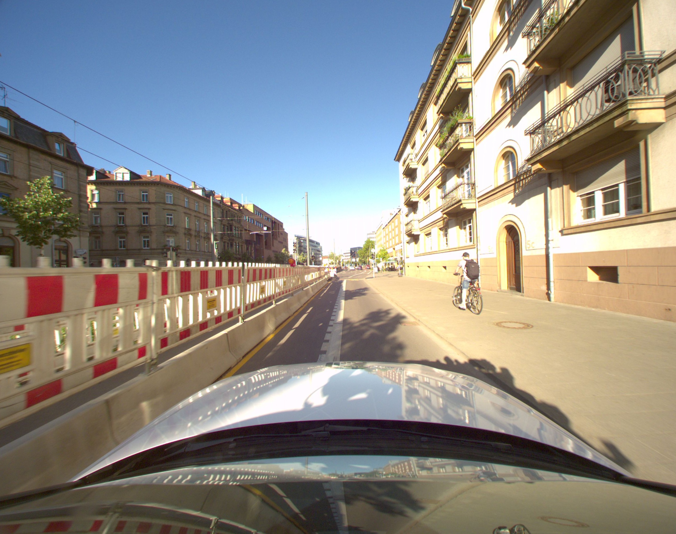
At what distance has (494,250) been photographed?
11914 millimetres

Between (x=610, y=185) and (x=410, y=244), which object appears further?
(x=410, y=244)

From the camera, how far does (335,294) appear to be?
45.7 feet

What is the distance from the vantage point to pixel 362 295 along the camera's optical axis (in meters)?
13.4

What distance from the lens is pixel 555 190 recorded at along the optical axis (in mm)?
8274

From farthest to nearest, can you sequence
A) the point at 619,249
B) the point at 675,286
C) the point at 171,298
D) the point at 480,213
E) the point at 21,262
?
the point at 21,262
the point at 480,213
the point at 619,249
the point at 675,286
the point at 171,298

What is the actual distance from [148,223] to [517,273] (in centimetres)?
4945

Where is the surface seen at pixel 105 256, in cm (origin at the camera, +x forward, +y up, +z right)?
(3984, 142, -3744)

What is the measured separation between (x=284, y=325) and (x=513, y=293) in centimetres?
952

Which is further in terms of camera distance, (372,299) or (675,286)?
(372,299)

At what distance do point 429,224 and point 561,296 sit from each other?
1375 cm

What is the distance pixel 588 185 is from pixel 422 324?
21.0ft

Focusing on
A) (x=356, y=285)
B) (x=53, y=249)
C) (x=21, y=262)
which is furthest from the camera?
(x=53, y=249)

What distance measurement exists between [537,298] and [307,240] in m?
22.6

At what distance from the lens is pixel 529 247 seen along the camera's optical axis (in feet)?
31.4

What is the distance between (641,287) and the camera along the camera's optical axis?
592cm

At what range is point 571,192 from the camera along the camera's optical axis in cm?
778

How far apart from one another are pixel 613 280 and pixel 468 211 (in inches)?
327

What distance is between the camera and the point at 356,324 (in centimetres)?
683

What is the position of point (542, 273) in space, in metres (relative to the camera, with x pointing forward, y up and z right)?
(8.97, -0.29, 7.08)

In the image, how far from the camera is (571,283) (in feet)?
25.7

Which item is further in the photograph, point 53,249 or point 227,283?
point 53,249

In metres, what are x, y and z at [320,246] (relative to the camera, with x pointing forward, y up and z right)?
(43.60, 3.25, -3.87)
